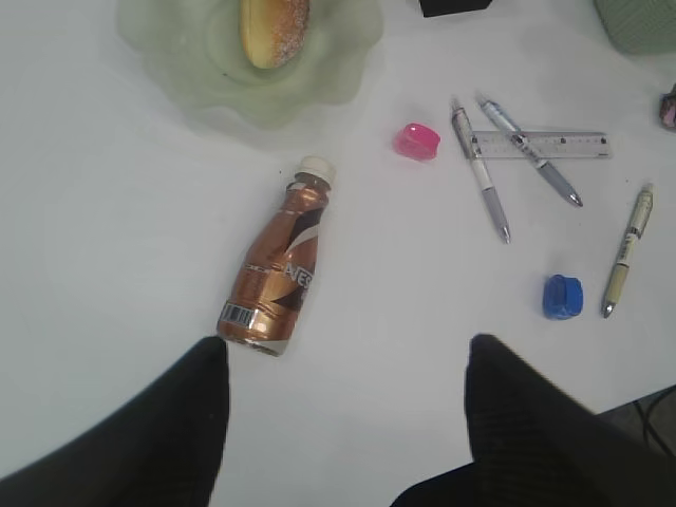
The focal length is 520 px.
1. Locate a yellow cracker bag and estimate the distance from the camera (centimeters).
Can't see any yellow cracker bag
2. need distance the coffee bottle near (277, 269) to point (13, 273)
(Unit: centimeters) Leave out the unit.
21.6
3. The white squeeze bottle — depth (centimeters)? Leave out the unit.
Not in the image
